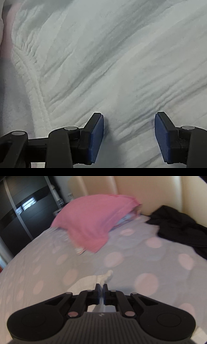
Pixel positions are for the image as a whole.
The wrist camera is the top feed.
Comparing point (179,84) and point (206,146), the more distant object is point (179,84).
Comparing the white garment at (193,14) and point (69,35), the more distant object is point (69,35).
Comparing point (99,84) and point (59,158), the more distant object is point (99,84).
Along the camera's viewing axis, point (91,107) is eighteen centimetres out.
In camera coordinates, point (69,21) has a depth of twenty-one centimetres.
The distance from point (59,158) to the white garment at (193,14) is fifteen centimetres.
